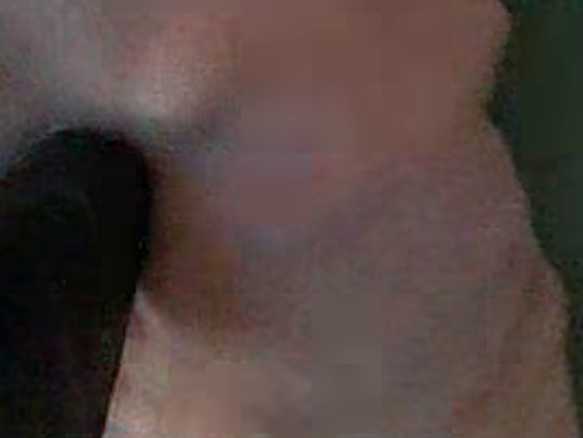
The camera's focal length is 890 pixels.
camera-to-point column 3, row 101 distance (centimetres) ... 9.2
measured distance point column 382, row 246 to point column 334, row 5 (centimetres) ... 2.9
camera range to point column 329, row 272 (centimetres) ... 10.4
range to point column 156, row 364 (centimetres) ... 11.2
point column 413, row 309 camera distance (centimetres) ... 10.9
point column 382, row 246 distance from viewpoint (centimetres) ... 10.4
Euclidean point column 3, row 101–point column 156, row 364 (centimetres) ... 3.8
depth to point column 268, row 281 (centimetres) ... 10.4
